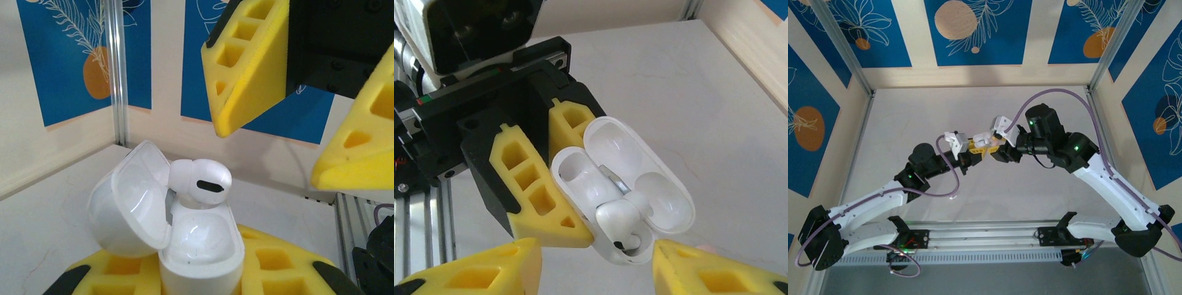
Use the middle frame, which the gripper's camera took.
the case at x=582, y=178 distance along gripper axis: 3.0 cm
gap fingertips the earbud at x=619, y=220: 1.4 cm
